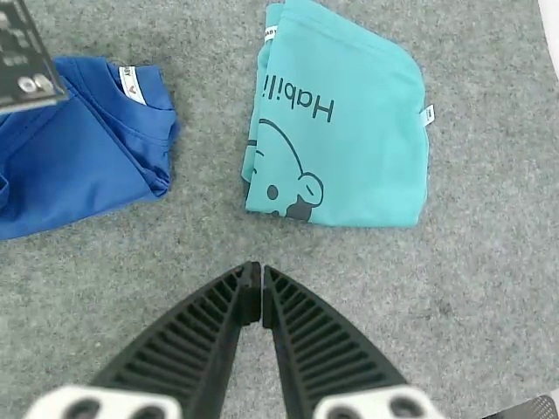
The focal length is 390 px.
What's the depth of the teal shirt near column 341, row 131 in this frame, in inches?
approx. 12.8 in
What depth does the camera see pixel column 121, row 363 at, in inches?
approx. 3.3 in
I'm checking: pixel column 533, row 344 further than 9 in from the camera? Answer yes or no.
yes
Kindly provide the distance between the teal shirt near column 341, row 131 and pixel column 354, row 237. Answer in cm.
approx. 9.1 cm
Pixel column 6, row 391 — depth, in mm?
approx. 251 mm
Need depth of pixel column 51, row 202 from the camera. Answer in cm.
approx. 25.6 cm
